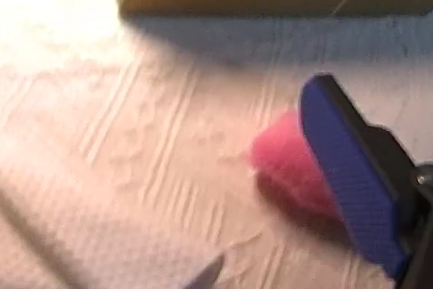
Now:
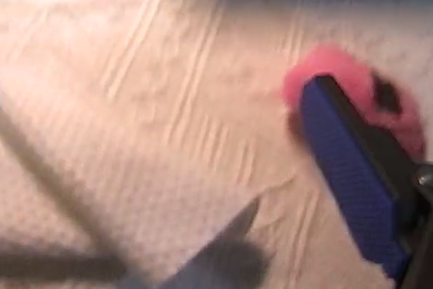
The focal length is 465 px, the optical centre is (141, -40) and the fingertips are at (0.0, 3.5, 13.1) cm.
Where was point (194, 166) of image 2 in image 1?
[165, 226]
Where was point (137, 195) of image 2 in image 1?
[112, 253]
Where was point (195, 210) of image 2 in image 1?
[163, 267]
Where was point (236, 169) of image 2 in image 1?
[205, 227]
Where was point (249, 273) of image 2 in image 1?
out of view
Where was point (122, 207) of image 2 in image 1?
[98, 263]
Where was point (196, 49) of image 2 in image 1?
[170, 114]
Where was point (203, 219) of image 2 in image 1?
[170, 275]
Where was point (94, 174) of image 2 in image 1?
[72, 234]
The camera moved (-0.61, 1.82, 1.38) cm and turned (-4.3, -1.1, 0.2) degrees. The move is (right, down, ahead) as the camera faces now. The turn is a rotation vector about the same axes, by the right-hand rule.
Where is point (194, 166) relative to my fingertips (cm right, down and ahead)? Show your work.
In image 1: (165, 226)
Lens distortion: too large to triangulate
Depth ≈ 14.4 cm
Right of the camera ≈ 1.8 cm
Down from the camera ≈ 6.9 cm
Offset = (right, down, depth) − fingertips = (1.8, 6.9, 14.4) − (0.0, 3.5, 13.1) = (1.8, 3.4, 1.3) cm
Between the fingers? no
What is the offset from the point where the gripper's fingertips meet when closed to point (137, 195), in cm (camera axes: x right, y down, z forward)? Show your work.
In image 1: (112, 253)
Lens distortion: too large to triangulate
Depth ≈ 13.4 cm
Right of the camera ≈ -0.1 cm
Down from the camera ≈ 7.5 cm
Offset = (right, down, depth) − fingertips = (-0.1, 7.5, 13.4) − (0.0, 3.5, 13.1) = (-0.1, 4.0, 0.3) cm
Between the fingers? no
